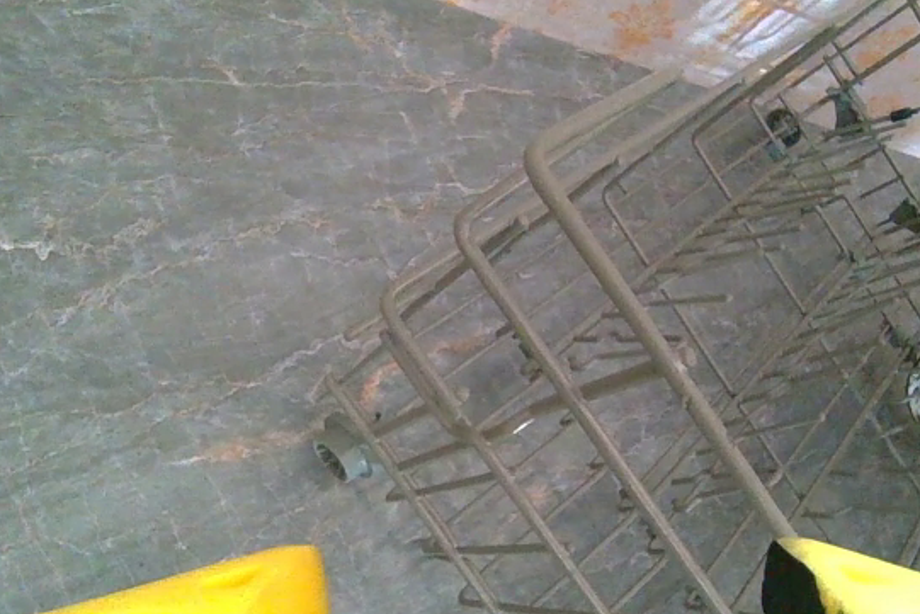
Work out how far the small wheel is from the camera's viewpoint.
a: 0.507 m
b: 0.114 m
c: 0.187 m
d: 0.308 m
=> d
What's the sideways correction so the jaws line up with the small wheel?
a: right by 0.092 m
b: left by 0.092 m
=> b
